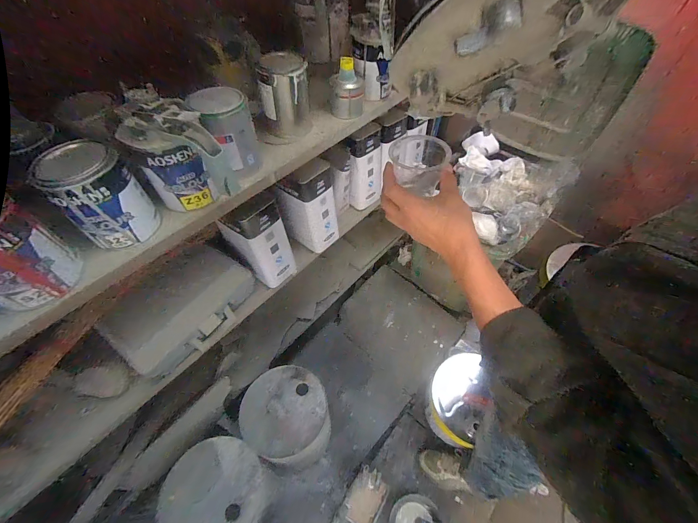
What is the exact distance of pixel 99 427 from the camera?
0.643 meters

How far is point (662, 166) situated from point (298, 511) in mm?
1610

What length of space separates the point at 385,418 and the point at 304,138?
3.730ft

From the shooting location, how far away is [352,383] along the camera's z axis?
1328 mm

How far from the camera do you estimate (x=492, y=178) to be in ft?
3.509

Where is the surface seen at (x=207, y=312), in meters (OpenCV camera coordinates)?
(-0.338, 0.121, 0.715)

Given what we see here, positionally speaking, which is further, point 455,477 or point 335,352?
point 335,352

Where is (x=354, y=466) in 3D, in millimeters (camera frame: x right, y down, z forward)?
(22, 752, 1092)

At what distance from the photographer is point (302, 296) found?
4.202 feet

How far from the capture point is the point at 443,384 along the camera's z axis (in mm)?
971

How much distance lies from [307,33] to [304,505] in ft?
4.971

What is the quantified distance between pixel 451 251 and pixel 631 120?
99.7 cm

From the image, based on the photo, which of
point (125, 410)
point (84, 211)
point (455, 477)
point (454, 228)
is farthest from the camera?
point (455, 477)

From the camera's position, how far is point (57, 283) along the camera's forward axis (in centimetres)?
42.8

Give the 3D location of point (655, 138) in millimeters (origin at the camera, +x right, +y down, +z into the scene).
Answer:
(919, -369, 887)

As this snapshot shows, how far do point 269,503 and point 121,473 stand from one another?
42.9cm

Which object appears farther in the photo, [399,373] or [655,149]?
[399,373]

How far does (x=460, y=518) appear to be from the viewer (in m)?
1.040

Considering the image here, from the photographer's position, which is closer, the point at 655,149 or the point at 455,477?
the point at 655,149

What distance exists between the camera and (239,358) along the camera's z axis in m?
1.097

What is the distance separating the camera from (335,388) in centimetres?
130.9

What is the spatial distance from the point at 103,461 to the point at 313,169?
37.74 inches

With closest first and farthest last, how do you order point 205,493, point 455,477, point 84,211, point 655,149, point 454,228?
1. point 454,228
2. point 84,211
3. point 205,493
4. point 655,149
5. point 455,477
